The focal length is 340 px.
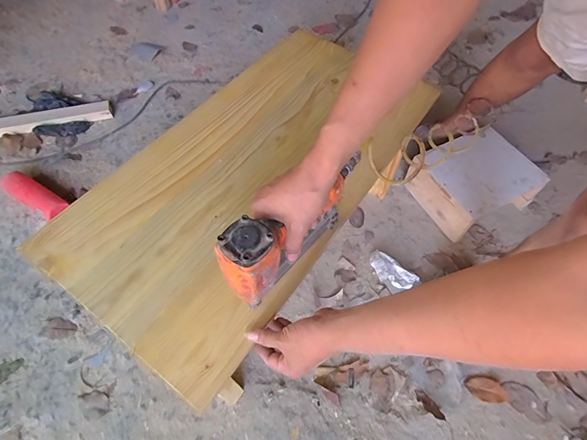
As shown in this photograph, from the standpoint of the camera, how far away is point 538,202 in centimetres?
113.1

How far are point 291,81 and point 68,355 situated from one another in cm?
85.8

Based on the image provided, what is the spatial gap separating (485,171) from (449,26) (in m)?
0.810

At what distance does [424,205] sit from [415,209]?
41mm

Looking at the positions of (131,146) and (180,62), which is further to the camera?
(180,62)

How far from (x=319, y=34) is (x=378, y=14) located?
4.762ft

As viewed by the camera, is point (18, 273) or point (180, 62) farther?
point (180, 62)

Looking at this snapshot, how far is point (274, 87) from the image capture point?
76.0 centimetres

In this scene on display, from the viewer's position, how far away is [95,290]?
1.671 ft

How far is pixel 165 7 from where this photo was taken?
168.3cm

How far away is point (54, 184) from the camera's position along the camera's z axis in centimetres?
107.7

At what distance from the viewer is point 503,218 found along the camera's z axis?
3.482 ft

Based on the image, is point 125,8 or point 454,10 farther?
point 125,8

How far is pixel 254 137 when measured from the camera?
0.680 metres

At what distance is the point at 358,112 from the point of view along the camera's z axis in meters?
0.354

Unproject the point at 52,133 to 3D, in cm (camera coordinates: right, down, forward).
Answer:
(-85.9, -30.7, 119.8)

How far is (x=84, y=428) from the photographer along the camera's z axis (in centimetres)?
75.4

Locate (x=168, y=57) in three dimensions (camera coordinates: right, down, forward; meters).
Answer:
(-0.548, -0.713, 1.473)

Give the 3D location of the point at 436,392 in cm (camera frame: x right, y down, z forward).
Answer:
(34.7, 41.9, 81.6)

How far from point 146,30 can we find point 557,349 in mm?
1891

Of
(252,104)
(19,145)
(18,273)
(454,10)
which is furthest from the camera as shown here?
(19,145)

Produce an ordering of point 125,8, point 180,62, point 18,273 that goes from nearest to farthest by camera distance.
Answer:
point 18,273 < point 180,62 < point 125,8

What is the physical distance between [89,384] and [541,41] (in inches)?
46.55
